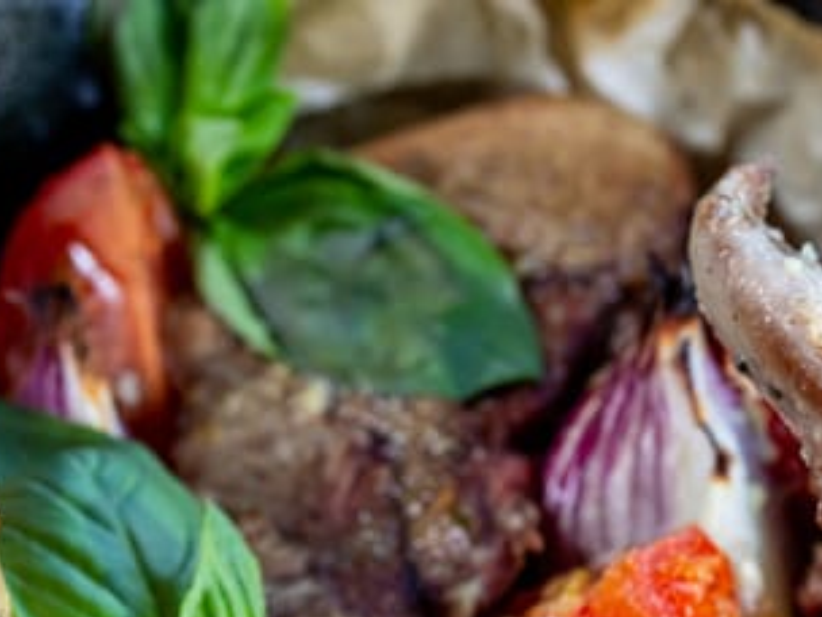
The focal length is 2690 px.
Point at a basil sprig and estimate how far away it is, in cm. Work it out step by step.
Location: (366, 282)
Edge pixels: (212, 220), (536, 353)
Apparent size = √((536 − 212)² + (353 − 220)²) = 350 px
Physical size ≈ 5.6 cm
Depth = focal length × physical size / apparent size = 2690 × 5.6 / 350 = 43.0 cm
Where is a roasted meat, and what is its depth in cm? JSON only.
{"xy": [428, 466], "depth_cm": 41.4}
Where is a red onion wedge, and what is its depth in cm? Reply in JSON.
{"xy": [680, 480], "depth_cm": 40.8}
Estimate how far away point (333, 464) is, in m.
0.410
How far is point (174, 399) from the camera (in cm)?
42.8
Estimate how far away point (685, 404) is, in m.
0.410
